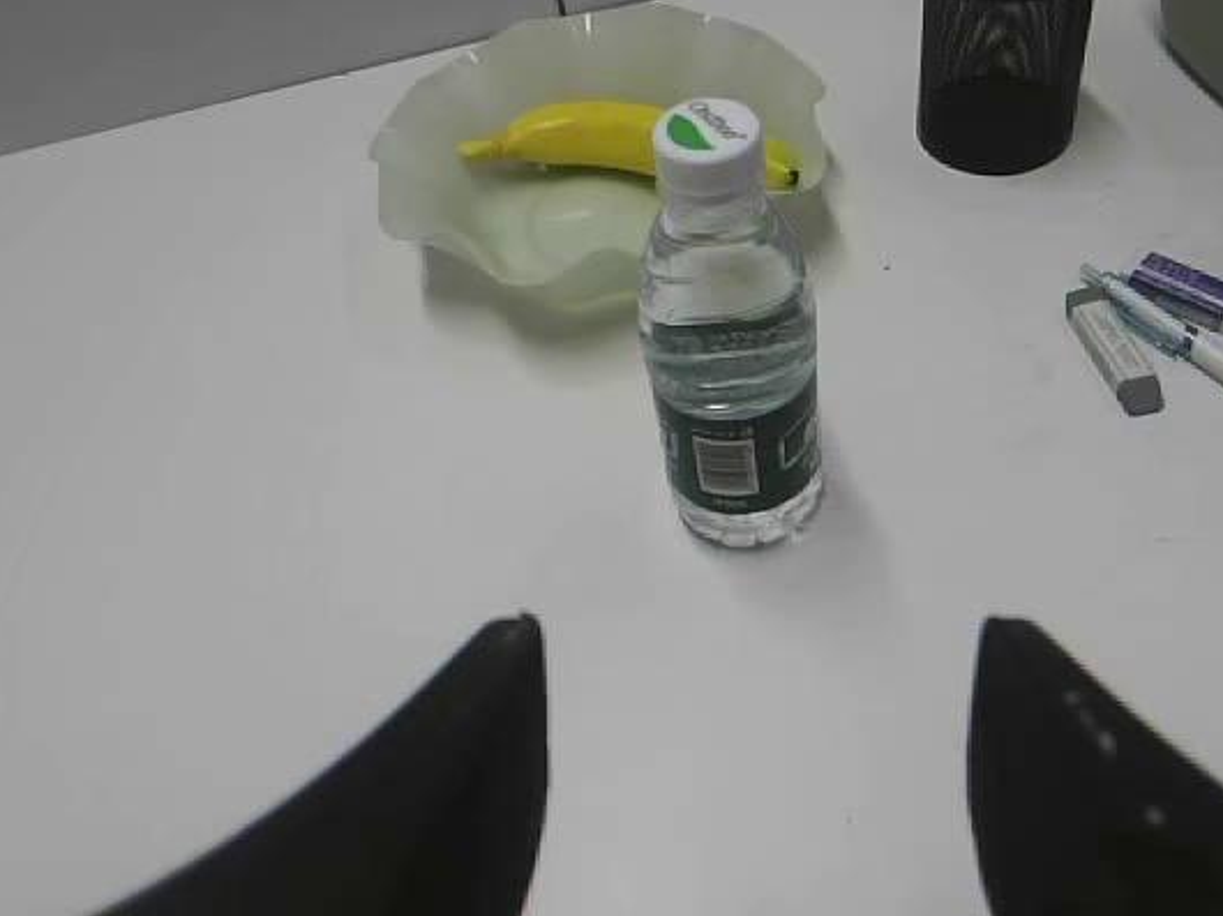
**Question:** Advising a photographer using on-camera flash on two matching objects: which risks being overexposed, the eraser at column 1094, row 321 or the white cap at column 707, row 137?
**Answer:** the white cap

**Question:** Would a left-to-right scan of this photo reach the eraser before the white cap at column 707, row 137?
**Answer:** no

**Question:** Reading this photo right to left, which comes first, the yellow banana or the eraser?
**Answer:** the eraser

**Question:** If the arm's fingers were set just wide enough for the white cap at column 707, row 137, would they be too narrow for the bottle at column 725, row 308?
**Answer:** yes

**Question:** If this image loads line by line from the bottom up, which of the yellow banana or the eraser appears on screen first?
**Answer:** the eraser

**Question:** If a sensor reports each object's distance from the lens in meters, which reading would be higher, the white cap at column 707, row 137 or the eraser?
**Answer:** the eraser

